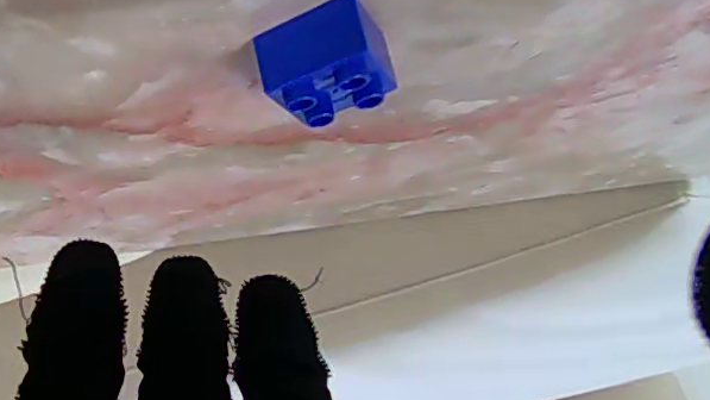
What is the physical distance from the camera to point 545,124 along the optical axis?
351 millimetres

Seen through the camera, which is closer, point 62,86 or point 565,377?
point 62,86

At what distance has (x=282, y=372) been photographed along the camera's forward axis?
108 millimetres

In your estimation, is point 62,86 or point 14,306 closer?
point 62,86

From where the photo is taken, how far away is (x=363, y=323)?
15.21 inches

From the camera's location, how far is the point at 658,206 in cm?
50.9

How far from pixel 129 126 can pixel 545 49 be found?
0.516 feet

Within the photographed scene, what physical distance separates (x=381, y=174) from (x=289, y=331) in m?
0.252

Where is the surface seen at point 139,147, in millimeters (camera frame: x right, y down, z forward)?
(-85, -22, 250)

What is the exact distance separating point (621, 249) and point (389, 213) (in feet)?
0.535

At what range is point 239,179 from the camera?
1.030ft

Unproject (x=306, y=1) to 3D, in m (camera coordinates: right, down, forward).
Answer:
(-0.015, -0.057, 0.194)

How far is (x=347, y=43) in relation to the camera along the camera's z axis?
0.638ft

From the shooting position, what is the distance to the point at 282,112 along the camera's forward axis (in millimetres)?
259

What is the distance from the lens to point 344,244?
0.403 meters

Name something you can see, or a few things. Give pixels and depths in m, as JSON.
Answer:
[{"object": "blue brick", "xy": [326, 58], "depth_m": 0.195}]

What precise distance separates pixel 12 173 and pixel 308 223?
192 millimetres

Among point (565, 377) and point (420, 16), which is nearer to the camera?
point (420, 16)
